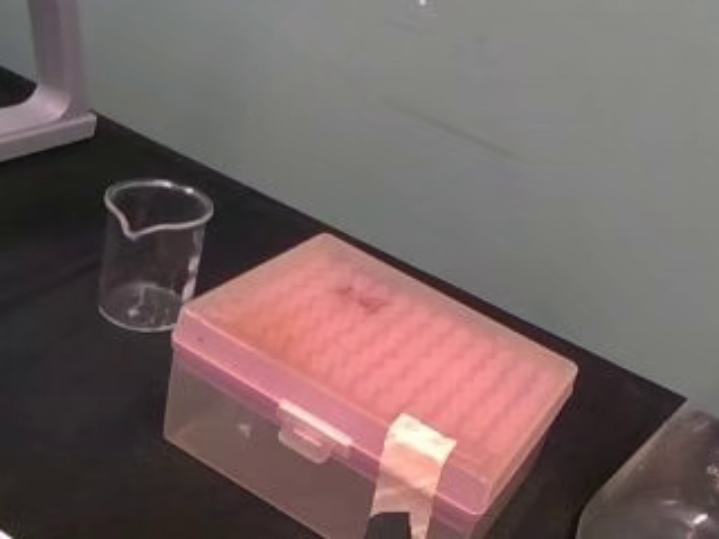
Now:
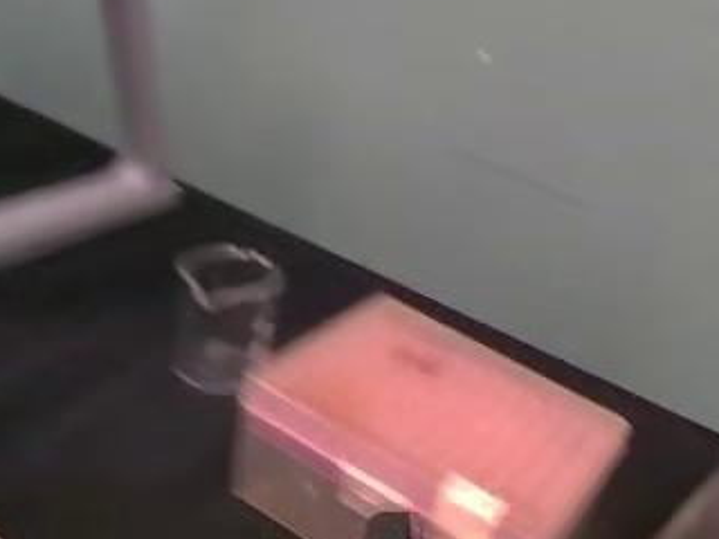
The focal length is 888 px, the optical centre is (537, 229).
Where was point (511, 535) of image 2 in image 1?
[464, 478]
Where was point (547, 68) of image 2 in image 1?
[488, 18]
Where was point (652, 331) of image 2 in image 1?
[586, 290]
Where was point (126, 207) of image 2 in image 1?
[36, 136]
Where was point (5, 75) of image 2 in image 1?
out of view
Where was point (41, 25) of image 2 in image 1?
out of view
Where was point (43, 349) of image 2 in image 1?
out of view
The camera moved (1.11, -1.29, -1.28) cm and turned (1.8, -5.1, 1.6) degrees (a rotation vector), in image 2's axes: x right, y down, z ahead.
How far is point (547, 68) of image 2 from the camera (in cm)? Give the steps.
Match in image 1: (488, 18)
Lens distortion: small
With the camera's turn undone = (488, 18) rotated by (-1.8, 5.1, -1.6) degrees = (562, 48)
Disparity in y = 48 - 68 = -20 px
Pixels from centre = 48 - 229 = -181 px
Depth = (focal length * move down - pixels from centre * move ahead) / disparity = (888 * (-1.29) - (-181) * (-1.28)) / (-20) = (-1145.52 - 231.68) / (-20) = -1377.2 / (-20) = 68.9 cm
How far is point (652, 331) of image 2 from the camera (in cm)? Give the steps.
Match in image 1: (586, 290)
Lens distortion: small
With the camera's turn undone = (586, 290) rotated by (-1.8, 5.1, -1.6) degrees = (668, 316)
Disparity in x = 668 - 652 = 16 px
Pixels from centre = 668 - 537 = 131 px
Depth = (focal length * move right - pixels from centre * move ahead) / disparity = (888 * 1.11 - 131 * (-1.28)) / 16 = (985.68 - (-167.68)) / 16 = 1153.36 / 16 = 72.1 cm
